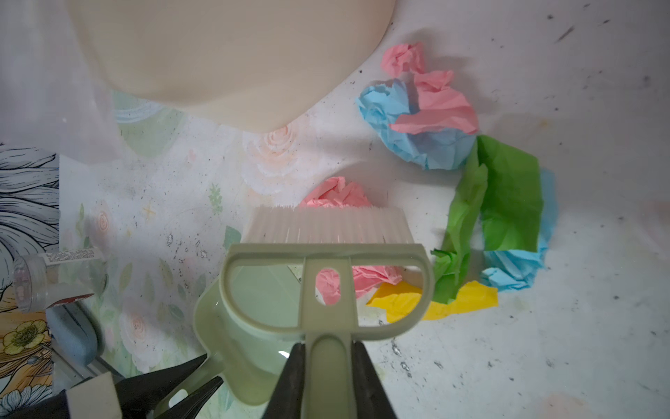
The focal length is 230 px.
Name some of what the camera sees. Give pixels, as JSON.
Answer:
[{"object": "brush", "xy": [326, 250]}]

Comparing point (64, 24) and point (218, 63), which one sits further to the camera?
point (218, 63)

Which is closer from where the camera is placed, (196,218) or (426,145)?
(426,145)

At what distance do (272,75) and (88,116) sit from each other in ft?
0.329

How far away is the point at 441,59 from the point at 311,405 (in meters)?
0.215

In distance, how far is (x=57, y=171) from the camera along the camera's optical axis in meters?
0.487

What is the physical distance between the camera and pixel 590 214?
14.5 cm

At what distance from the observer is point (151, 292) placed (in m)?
0.350

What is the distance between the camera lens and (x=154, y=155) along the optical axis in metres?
0.330

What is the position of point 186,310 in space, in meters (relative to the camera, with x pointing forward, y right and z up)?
(0.316, -0.191, -0.111)

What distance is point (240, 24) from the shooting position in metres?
0.118

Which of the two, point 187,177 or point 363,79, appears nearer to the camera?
point 363,79

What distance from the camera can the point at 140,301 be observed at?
36.4cm

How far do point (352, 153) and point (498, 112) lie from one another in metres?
0.108

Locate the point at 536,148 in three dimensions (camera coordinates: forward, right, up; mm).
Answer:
(154, 138, 45)

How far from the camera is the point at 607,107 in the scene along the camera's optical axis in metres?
0.140

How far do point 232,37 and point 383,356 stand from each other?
0.237 m

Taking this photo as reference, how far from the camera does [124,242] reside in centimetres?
37.5
